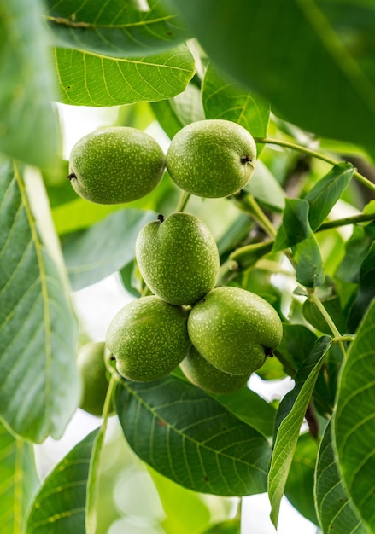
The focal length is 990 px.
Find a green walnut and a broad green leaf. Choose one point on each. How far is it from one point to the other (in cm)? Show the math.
Green walnut: pixel (115, 165), depth ≈ 51.4 cm
Broad green leaf: pixel (292, 423), depth ≈ 47.9 cm
Offset in the image plane ≈ 15.6 cm
Depth offset = 51.4 - 47.9 = 3.5 cm
Total distance = sqrt(offset in the image plane^2 + depth offset^2) = sqrt(15.6^2 + 3.5^2) = 16.0 cm
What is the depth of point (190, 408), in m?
0.58
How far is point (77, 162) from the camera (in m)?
0.52
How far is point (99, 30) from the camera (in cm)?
44.4
